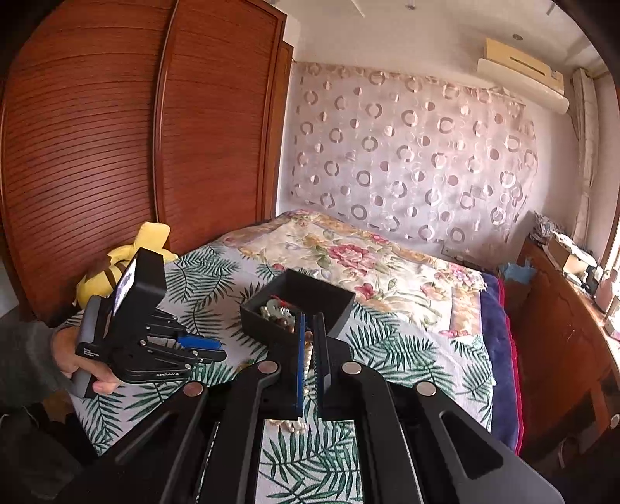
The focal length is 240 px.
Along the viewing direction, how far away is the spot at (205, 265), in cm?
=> Close to 49.4 cm.
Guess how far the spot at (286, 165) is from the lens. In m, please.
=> Estimated at 2.316 m.
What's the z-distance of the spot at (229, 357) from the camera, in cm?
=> The depth is 30.2 cm.
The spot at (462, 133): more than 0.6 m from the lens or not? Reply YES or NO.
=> YES
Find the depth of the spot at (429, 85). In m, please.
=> The depth is 1.377 m.
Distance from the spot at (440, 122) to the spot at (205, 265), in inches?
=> Approximately 78.3 in.
